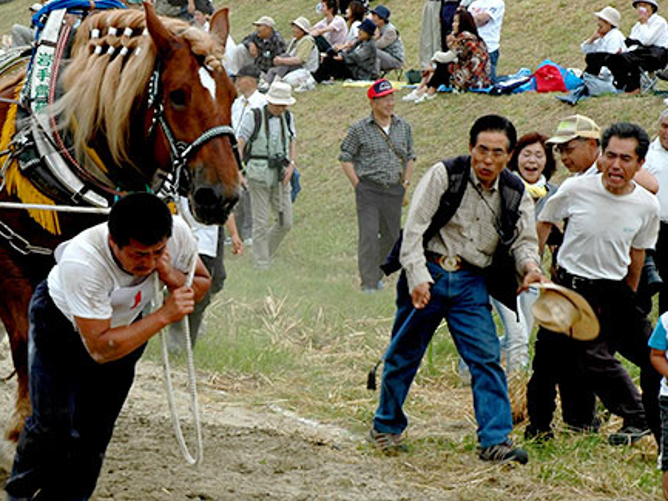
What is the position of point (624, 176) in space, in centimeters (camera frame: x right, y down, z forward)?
(162, -41, 855)

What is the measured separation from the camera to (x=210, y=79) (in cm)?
629

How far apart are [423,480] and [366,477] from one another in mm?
299

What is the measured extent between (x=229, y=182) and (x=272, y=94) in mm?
8131

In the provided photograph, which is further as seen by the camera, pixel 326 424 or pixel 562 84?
pixel 562 84

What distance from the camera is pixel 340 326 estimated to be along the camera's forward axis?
11984mm

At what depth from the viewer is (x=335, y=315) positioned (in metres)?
12.3

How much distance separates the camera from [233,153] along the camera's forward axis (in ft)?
20.2

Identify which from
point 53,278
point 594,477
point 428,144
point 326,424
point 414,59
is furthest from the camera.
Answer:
point 414,59

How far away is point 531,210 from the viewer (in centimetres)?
822

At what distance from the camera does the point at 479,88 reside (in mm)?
18530

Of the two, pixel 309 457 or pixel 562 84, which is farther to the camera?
pixel 562 84

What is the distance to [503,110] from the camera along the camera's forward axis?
17.3 m

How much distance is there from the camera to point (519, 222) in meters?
8.16

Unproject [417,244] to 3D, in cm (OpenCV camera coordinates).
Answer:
(44, -3, 808)

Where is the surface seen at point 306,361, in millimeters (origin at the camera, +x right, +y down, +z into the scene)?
(-205, 821, 11098)

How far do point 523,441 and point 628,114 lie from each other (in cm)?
772

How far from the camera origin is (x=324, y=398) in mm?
10026

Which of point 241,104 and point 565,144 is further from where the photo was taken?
point 241,104

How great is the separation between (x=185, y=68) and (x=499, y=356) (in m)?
2.61

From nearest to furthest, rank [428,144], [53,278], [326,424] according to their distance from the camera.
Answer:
[53,278], [326,424], [428,144]

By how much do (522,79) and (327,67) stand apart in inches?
150

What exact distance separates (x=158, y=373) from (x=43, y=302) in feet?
16.3
